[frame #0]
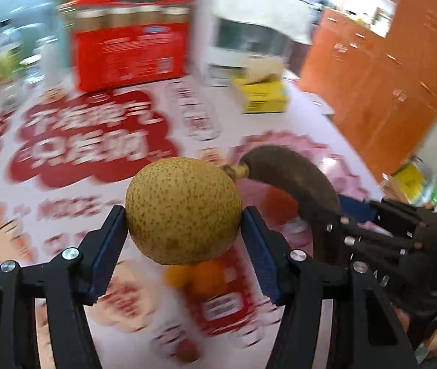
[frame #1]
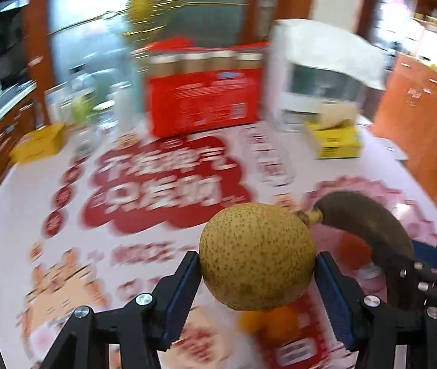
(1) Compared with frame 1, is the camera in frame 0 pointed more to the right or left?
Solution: right
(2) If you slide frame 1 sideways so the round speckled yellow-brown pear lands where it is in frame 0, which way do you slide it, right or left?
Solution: left
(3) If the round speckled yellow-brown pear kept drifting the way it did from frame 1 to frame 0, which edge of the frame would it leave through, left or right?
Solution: left
